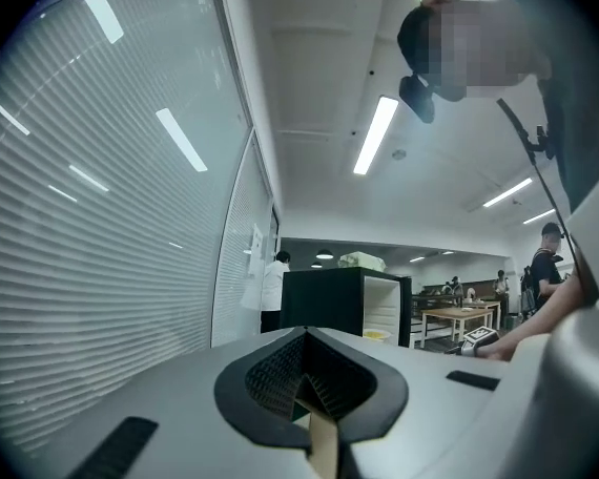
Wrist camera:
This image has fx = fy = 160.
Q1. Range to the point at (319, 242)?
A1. approximately 3.30 meters

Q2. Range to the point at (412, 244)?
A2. approximately 3.10 meters

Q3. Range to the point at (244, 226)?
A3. approximately 1.26 meters

